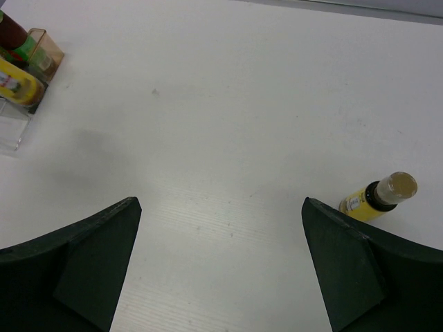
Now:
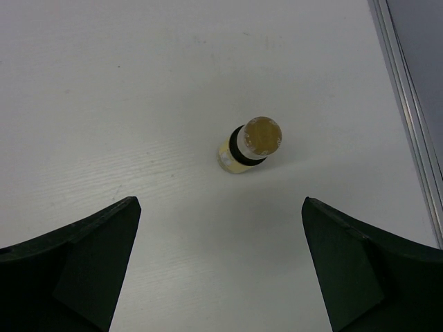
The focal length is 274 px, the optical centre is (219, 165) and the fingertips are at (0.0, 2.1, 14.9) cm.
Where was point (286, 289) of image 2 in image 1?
out of view
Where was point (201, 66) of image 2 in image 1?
[354, 139]
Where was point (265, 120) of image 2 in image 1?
[407, 176]
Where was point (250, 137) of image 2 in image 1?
[393, 181]
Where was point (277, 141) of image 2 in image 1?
[412, 192]
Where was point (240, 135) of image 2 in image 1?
[384, 178]
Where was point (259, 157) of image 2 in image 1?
[393, 200]
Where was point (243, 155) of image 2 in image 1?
[379, 195]
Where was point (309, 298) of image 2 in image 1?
out of view
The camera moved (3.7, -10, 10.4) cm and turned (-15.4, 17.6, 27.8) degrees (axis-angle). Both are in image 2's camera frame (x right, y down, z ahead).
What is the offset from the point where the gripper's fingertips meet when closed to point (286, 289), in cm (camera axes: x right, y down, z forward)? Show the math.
Match in image 1: out of view, so can't triangulate
Depth by eye ≈ 33.2 cm
Right of the camera ≈ 8.3 cm
Down from the camera ≈ 15.2 cm
Offset = (right, down, depth) - fingertips = (8.3, 15.2, 33.2) - (0.0, 2.1, 14.9) = (8.3, 13.1, 18.3) cm
If I closed now, would that point be between the fingertips? no
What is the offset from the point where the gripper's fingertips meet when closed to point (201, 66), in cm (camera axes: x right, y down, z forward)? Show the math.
Match in image 1: (354, 139)
Lens distortion: small
Without the rotation = (354, 139) rotated by (15.4, -17.6, -27.8) degrees = (226, 27)
Disparity in y = 27 - 66 = -39 px
Pixels from centre = 27 - 165 = -138 px
Depth = (focal length × move down - pixels from centre × move ahead) / disparity = (274 × (-10) - (-138) × 10.4) / (-39) = (-2740 - (-1435.2)) / (-39) = -1304.8 / (-39) = 33.5 cm
Right of the camera = (x - centre x) × depth / focal length = (201 - 219) × 33.5 / 274 = -2.2 cm
Down from the camera = (y - centre y) × depth / focal length = (66 - 165) × 33.5 / 274 = -12.1 cm
Offset = (right, down, depth) - fingertips = (-2.2, -12.1, 33.5) - (0.0, 2.1, 14.9) = (-2.2, -14.2, 18.6) cm
If I closed now, would that point be between the fingertips? no
